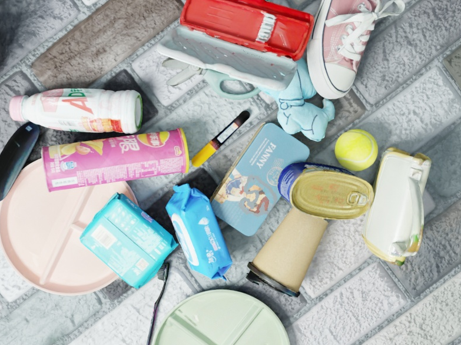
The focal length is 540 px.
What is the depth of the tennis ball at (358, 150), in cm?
84.4
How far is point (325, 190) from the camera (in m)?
0.791
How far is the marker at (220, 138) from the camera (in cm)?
86.7
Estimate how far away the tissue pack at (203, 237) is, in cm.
83.4
